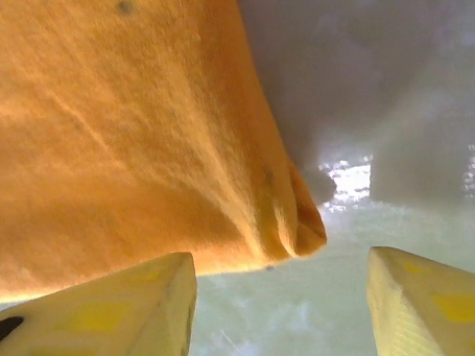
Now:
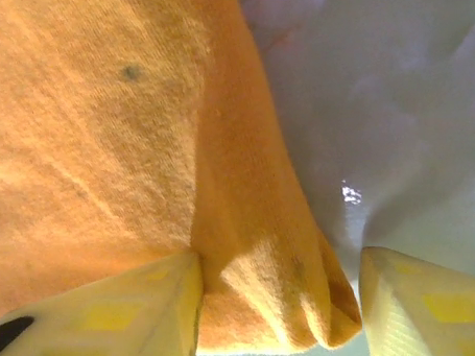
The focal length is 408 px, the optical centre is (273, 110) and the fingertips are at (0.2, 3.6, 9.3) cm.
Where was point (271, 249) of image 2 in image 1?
[244, 158]
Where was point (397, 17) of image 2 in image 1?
out of view
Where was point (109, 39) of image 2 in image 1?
out of view
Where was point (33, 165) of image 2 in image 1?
[37, 100]
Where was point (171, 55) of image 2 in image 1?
out of view
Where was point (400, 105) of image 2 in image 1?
[356, 39]
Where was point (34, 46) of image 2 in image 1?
out of view
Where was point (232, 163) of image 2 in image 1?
[210, 81]
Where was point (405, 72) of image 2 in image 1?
[359, 9]
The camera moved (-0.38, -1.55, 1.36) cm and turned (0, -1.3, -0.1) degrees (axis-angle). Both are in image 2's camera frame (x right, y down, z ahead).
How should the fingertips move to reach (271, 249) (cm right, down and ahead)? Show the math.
In image 1: (244, 158)
Lens distortion: small
Without the rotation = (244, 158) rotated by (0, 1.3, 0.1) degrees = (253, 158)
Disparity in y = 158 − 249 = -91 px
Pixels from centre = 158 − 110 = 48 px
Depth = (focal length × move down − pixels from centre × move ahead) ÷ disparity = (408 × (-1.55) − 48 × 1.36) ÷ (-91) = (-632.4 − 65.28) ÷ (-91) = -697.68 ÷ (-91) = 7.7 cm
Right of the camera = (x − centre x) × depth ÷ focal length = (271 − 273) × 7.7 ÷ 408 = 0.0 cm
Down from the camera = (y − centre y) × depth ÷ focal length = (249 − 110) × 7.7 ÷ 408 = 2.6 cm
From the fingertips = (right, down, depth) − fingertips = (0.0, 2.6, 7.7) − (0.2, 3.6, 9.3) = (-0.2, -1.0, -1.6) cm
Is that point where the fingertips would close? maybe
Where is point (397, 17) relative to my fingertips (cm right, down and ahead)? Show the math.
In image 1: out of view, so can't triangulate
Estimated depth ≈ 7.5 cm
Right of the camera = (x − centre x) × depth ÷ focal length = (397 − 273) × 7.5 ÷ 408 = 2.3 cm
Down from the camera = (y − centre y) × depth ÷ focal length = (17 − 110) × 7.5 ÷ 408 = -1.7 cm
From the fingertips = (right, down, depth) − fingertips = (2.3, -1.7, 7.5) − (0.2, 3.6, 9.3) = (2.1, -5.3, -1.8) cm
Is that point where the fingertips would close? no
